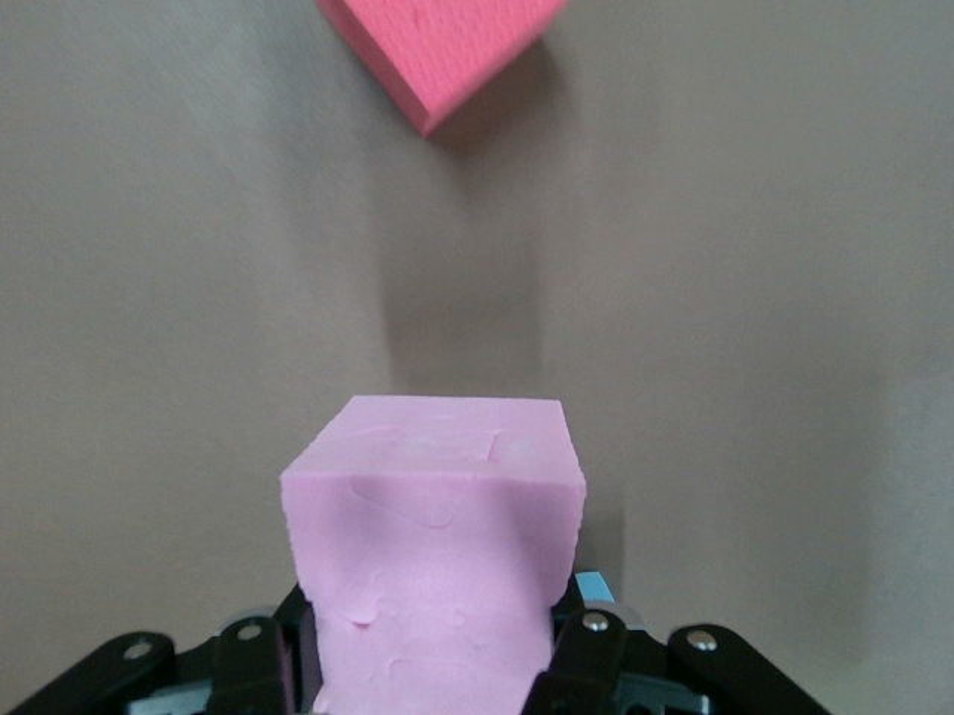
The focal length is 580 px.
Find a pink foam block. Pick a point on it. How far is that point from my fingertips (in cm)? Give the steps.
Where the fingertips would meet: pixel (442, 569), depth ≈ 16.4 cm
Pink foam block: pixel (436, 507), depth ≈ 11.2 cm
Ahead = object depth - fingertip depth = 11.2 - 16.4 = -5.2 cm
Right of the fingertips ≈ 0.2 cm
Down from the fingertips ≈ -3.1 cm
Distance = √(ahead² + right² + down²) = √((-5.2)² + 0.2² + (-3.1)²) = 6.1 cm
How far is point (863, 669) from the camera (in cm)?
31.8
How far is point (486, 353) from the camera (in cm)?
24.5
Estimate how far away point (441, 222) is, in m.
0.23
